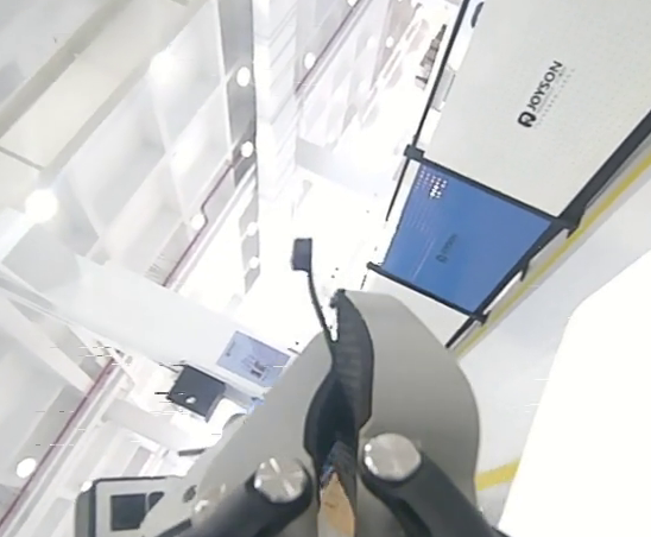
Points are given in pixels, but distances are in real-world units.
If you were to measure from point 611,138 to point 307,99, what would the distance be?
13.934ft

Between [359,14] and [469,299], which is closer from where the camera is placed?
[469,299]

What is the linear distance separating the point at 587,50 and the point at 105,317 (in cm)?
320.0

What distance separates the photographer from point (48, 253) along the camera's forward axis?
3.46 meters

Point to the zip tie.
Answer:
[301, 257]

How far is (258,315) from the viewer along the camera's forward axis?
5.93 meters

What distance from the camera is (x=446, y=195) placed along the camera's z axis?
2.96 metres

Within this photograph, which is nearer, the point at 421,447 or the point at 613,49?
the point at 421,447

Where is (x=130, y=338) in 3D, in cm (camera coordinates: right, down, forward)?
(-128.6, 49.7, 366.4)

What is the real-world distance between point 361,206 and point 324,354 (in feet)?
19.35

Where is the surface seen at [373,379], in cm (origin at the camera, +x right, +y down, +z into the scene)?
(1.0, 2.1, 9.8)

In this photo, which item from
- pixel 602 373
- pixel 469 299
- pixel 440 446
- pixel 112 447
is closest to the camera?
pixel 440 446

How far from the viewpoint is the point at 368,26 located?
6244 millimetres

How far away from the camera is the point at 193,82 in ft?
15.84

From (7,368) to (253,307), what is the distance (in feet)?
7.84

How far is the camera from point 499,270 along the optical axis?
125.95 inches

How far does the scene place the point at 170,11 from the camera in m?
4.06

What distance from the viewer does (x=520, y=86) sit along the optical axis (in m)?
2.33
